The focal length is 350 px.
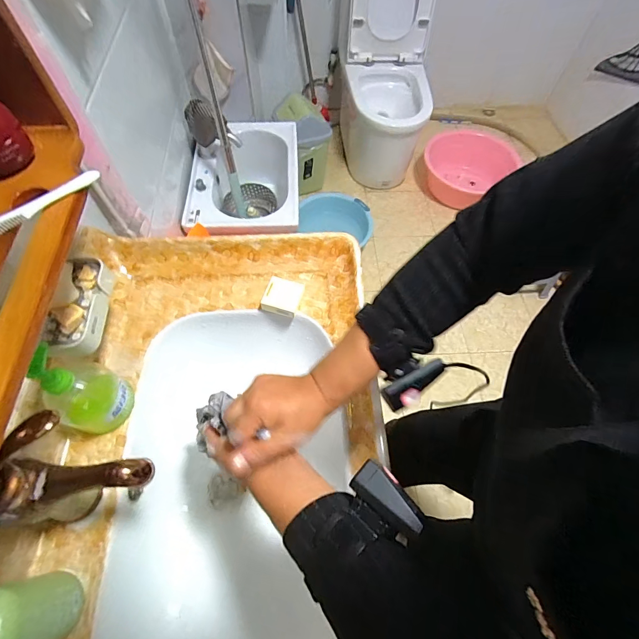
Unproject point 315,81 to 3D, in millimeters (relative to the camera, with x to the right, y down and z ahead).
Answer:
(-24, -1399, 2087)

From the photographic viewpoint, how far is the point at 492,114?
226.3 centimetres

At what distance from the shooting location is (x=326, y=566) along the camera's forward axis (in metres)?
0.284

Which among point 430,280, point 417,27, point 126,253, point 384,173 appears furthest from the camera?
point 384,173

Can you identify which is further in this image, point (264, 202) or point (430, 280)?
point (264, 202)

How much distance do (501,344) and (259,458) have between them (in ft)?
4.522

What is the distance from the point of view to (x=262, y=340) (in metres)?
0.661

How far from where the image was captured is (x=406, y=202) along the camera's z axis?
1.882 m

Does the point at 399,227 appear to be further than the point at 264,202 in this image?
Yes

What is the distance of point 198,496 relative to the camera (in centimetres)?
61.2

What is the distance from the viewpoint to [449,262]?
323 millimetres

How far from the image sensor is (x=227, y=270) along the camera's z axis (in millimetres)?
659

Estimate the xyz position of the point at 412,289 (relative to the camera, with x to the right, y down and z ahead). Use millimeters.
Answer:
(89, -29, 337)

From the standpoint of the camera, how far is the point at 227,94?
131.5cm

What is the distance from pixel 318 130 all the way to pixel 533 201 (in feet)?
4.910

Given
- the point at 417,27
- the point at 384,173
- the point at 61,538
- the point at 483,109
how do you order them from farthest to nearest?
the point at 483,109, the point at 384,173, the point at 417,27, the point at 61,538

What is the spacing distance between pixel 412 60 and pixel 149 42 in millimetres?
1257

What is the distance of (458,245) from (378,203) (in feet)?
5.525

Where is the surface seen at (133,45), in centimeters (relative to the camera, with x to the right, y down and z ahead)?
(-56.1, -82.7, 107.0)

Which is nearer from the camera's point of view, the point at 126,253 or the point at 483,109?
the point at 126,253

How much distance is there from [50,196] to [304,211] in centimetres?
141.8

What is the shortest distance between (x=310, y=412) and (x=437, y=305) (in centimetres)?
16.1

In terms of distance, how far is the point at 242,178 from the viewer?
1.553 meters
